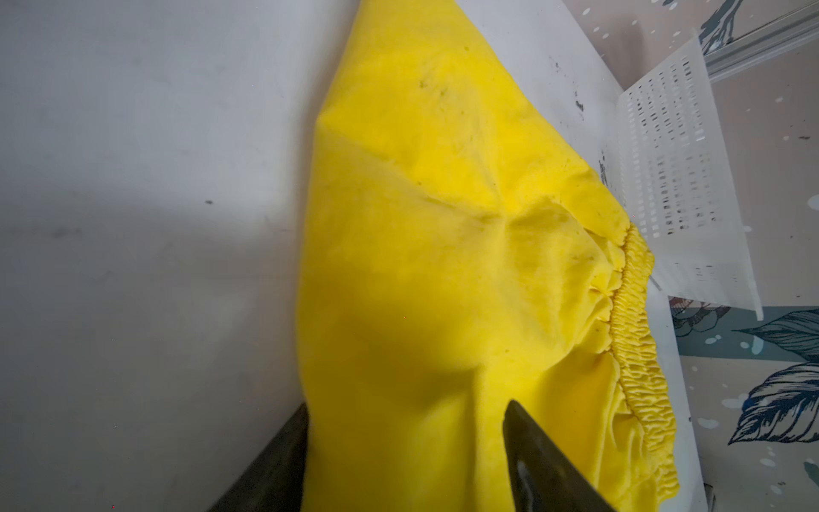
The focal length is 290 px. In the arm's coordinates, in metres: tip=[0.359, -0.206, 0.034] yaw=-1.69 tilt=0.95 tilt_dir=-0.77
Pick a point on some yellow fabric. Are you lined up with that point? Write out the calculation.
Yellow fabric: pixel (476, 258)
Spot straight below the gripper: (365, 402)
Gap right in the picture ~ 0.028 m
Gap up in the picture ~ 0.051 m
Picture right, in the arm's axes = (cos(yaw), sin(yaw)) = (cos(-1.69), sin(-1.69)) = (-0.119, -0.993)
Picture up, in the arm's axes = (-sin(yaw), cos(yaw)) = (0.993, -0.119)
Move = gap right * picture right + gap up * picture up = 0.028 * (-0.119, -0.993) + 0.051 * (0.993, -0.119) = (0.047, -0.034) m
Target = tip + move = (0.359, -0.206) + (0.047, -0.034) = (0.406, -0.240) m
Length of the move = sqrt(0.047**2 + (-0.034)**2) = 0.058 m
Lined up (within 0.02 m)? 0.058 >= 0.02, so no
